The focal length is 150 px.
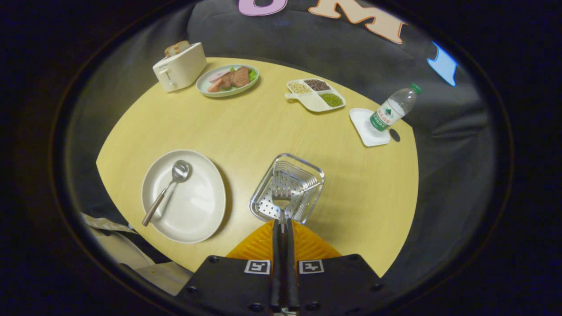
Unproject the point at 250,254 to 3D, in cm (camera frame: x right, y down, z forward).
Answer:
(-2.1, 7.4, 7.6)

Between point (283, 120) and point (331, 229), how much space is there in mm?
307

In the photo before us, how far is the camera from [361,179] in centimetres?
30.5

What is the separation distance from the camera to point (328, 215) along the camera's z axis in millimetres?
264

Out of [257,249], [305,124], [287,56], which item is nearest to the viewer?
[257,249]

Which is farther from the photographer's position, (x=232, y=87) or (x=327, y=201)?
(x=232, y=87)

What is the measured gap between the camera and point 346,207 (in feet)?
0.90

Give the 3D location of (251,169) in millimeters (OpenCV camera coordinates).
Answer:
(-60, 26, 295)

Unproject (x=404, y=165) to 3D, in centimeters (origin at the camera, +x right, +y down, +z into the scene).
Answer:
(38.8, 2.2, 33.3)

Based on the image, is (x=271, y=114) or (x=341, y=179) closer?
(x=341, y=179)

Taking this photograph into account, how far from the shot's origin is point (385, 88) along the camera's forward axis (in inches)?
15.30

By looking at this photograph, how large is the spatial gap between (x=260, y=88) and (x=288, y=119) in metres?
0.16

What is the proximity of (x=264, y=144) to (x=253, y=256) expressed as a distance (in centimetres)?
27.1

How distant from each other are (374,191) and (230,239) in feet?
1.14

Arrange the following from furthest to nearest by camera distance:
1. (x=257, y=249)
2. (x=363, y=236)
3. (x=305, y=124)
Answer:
(x=305, y=124), (x=363, y=236), (x=257, y=249)

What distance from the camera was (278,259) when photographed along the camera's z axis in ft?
0.23

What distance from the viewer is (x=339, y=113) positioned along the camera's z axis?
1.252ft

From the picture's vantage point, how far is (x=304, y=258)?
72 mm

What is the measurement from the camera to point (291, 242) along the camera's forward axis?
9.3 centimetres

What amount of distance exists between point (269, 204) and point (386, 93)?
0.60m

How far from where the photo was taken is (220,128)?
0.33 m

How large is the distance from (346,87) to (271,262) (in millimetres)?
652

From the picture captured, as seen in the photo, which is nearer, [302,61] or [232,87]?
[232,87]
